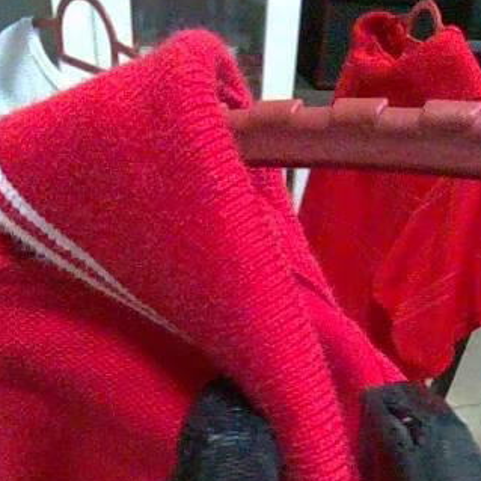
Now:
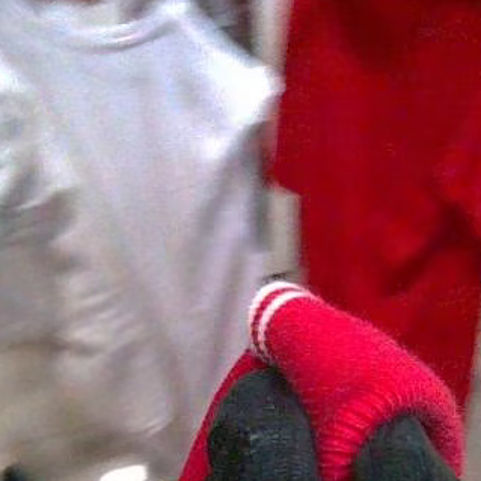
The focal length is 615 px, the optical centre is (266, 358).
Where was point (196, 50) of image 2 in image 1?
hidden
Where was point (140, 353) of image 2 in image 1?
hidden
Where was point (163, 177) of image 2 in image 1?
hidden
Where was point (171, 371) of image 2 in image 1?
hidden
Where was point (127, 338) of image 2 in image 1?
hidden
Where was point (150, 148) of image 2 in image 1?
hidden
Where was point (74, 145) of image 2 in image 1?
hidden
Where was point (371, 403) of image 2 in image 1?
moved
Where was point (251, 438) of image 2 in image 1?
on the gripper
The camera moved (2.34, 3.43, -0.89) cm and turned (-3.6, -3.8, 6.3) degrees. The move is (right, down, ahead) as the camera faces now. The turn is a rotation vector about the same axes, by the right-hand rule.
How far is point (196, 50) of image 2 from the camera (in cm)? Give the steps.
Match in image 1: hidden, so can't triangulate
Estimated depth ≈ 47.4 cm
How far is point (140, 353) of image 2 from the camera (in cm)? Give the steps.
Match in image 1: hidden, so can't triangulate
Estimated depth ≈ 63.7 cm
